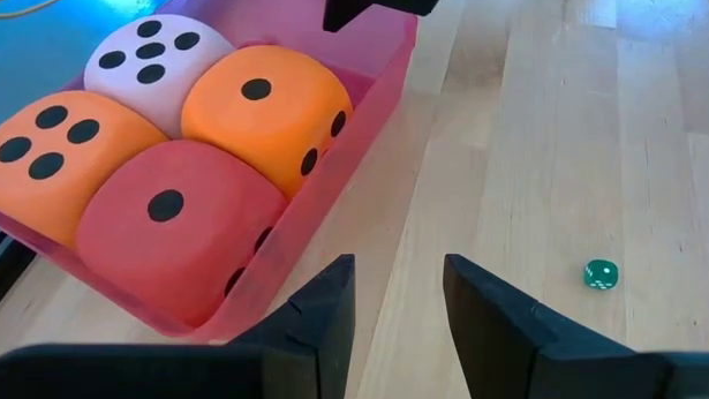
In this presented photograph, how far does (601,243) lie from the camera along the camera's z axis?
0.780 ft

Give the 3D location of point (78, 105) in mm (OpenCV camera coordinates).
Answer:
(-151, -51, 206)

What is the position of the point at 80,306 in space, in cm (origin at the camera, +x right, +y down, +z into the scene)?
(-17.8, 6.9, 24.1)

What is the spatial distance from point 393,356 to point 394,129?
0.550ft

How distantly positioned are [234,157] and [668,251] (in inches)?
10.65

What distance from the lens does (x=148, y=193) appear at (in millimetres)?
176

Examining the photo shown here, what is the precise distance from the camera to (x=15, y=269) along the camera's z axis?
250mm

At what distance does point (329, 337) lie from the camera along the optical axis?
6.7 centimetres

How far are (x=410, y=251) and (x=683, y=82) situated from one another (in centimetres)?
27.9

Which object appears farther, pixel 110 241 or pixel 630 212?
pixel 630 212

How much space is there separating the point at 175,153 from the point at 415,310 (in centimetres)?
16.1

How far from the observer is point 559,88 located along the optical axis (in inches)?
12.23

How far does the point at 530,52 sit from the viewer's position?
334 mm

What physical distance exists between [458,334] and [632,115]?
29.7 cm

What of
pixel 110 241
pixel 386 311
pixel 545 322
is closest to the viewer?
pixel 545 322

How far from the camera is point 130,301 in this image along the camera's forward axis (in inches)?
5.96

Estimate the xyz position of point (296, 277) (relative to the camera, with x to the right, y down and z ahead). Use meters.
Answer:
(-0.037, 0.050, 0.237)

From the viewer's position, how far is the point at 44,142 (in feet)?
0.633

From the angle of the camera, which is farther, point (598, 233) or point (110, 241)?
point (598, 233)

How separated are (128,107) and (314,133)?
108 mm

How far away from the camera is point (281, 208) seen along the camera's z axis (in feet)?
0.638

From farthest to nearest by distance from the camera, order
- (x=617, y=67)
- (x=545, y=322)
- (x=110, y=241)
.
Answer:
(x=617, y=67) → (x=110, y=241) → (x=545, y=322)

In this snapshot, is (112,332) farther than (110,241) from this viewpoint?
Yes
